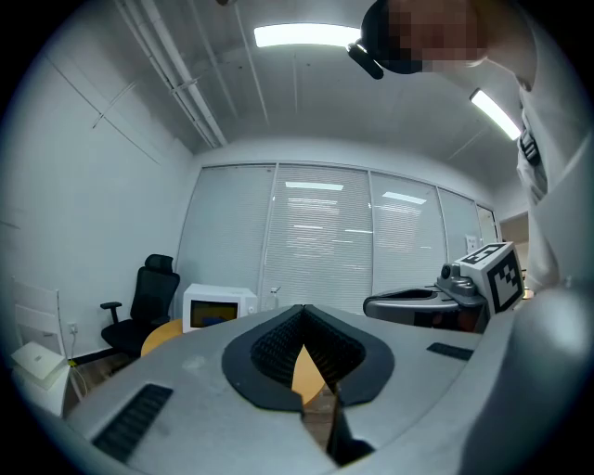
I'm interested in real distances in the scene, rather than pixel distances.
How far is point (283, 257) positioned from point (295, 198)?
0.61 m

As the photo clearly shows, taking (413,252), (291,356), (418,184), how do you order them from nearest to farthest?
(291,356) → (413,252) → (418,184)

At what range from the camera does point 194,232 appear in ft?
4.70

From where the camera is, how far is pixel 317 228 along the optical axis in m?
1.35

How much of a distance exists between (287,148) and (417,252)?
191.1 cm

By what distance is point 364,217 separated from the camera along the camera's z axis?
134.7cm

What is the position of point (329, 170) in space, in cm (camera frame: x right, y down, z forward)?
(36.0, -75.4, 148.6)

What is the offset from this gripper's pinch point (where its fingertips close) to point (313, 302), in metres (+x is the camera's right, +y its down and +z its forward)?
(0.129, 0.559, 1.101)

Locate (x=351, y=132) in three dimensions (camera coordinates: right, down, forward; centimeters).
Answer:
(71.5, -141.0, 156.9)

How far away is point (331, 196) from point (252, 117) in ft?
5.90

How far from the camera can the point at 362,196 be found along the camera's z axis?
4.582 ft

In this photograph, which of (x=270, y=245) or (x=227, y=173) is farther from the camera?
(x=227, y=173)

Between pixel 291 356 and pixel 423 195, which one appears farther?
pixel 423 195

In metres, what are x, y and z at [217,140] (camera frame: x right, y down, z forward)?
(-1.136, -1.355, 1.587)

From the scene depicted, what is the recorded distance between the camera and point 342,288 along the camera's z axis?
1.22 m

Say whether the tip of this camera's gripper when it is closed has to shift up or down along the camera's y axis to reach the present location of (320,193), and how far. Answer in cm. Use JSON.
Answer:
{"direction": "up", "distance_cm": 50.7}

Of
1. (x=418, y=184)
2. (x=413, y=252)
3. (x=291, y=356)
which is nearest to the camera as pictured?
(x=291, y=356)

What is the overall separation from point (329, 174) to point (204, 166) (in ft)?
5.47

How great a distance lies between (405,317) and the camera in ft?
0.35

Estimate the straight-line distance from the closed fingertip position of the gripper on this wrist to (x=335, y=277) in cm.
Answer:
123.3

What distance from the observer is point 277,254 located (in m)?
1.32

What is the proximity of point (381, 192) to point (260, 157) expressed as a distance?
1.49 m

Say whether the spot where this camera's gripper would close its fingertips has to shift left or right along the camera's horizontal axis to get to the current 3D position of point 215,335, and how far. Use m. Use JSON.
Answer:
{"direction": "left", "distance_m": 0.052}

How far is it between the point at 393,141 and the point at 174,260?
10.745 ft

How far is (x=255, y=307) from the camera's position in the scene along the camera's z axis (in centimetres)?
79.1

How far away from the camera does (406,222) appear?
1.30 meters

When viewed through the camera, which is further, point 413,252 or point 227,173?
point 227,173
